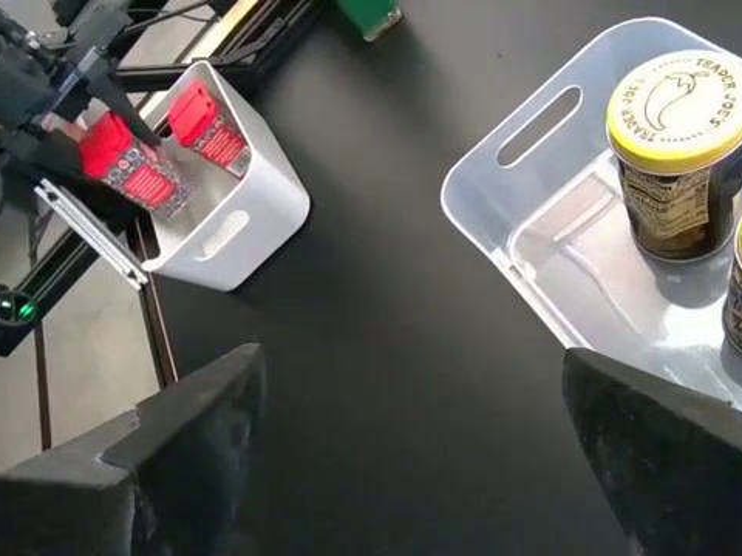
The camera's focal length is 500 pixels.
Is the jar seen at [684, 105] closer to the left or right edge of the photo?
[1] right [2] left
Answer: [1] right
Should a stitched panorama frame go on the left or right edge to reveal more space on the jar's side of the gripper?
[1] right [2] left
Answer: [1] right
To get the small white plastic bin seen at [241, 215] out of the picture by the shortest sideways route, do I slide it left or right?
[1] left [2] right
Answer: [1] left
